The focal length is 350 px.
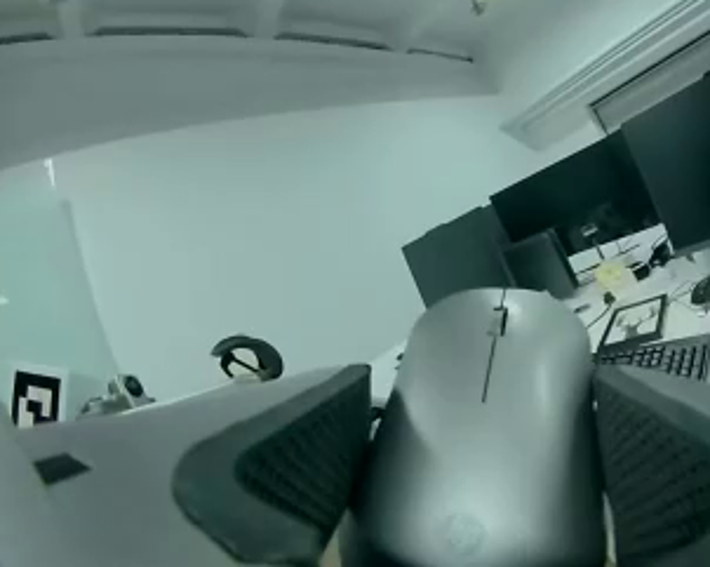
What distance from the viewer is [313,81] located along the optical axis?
2.801m

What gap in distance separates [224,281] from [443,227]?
4.860ft

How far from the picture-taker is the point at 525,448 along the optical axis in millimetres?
78

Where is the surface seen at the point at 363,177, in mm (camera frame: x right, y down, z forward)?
(39, -812, 2742)

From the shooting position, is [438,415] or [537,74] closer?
[438,415]

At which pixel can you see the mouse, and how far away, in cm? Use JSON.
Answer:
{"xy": [485, 481], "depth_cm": 7.7}

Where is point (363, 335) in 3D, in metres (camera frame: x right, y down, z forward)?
(0.049, 0.338, 2.443)

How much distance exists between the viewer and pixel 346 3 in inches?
108.36

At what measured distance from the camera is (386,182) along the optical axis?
2.798 metres

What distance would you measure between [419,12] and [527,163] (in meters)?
2.101

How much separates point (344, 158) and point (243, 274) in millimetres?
1157

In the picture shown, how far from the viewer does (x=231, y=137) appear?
2.432m

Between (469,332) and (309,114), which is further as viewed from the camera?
(309,114)

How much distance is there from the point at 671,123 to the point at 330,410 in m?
0.771

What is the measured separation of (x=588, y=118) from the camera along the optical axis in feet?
10.159

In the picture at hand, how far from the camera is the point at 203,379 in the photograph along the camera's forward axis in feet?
6.778

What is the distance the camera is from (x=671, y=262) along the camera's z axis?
77.5 centimetres

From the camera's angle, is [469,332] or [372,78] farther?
[372,78]
